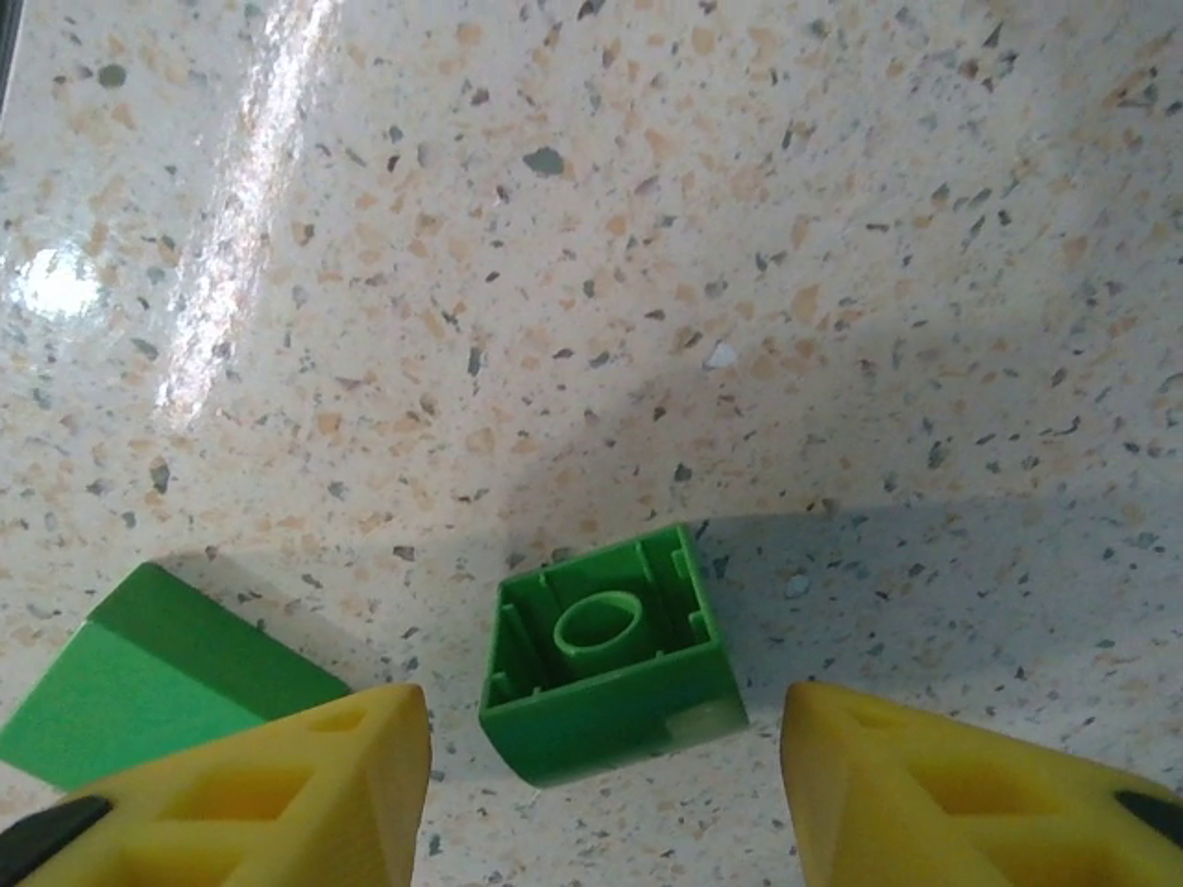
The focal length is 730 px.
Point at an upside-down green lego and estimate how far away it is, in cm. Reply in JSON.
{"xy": [610, 677], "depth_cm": 8.9}
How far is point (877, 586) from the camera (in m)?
0.120
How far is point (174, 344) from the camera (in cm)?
10.1
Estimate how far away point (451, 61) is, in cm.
8.9
